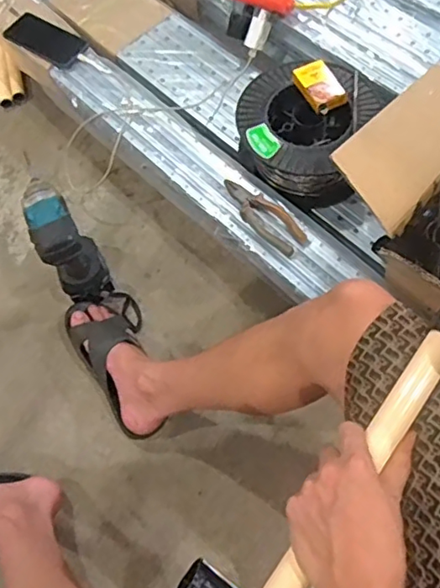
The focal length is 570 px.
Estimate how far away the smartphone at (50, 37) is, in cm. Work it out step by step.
Opposite edges: (13, 22), (77, 58)
Physical size parallel to the image plane ≈ 14.2 cm
Size in the image = √((77 − 13)² + (58 − 22)²) = 73 px
Distance from the camera = focal length × physical size ÷ size in the image = 570 × 14.2 ÷ 73 = 110.9 cm
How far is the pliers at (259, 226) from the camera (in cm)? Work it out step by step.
Opposite edges: (224, 179), (302, 245)
Physical size parallel to the image plane ≈ 16.0 cm
Size in the image = √((302 − 224)² + (245 − 179)²) = 102 px
Distance from the camera = focal length × physical size ÷ size in the image = 570 × 16.0 ÷ 102 = 89.4 cm
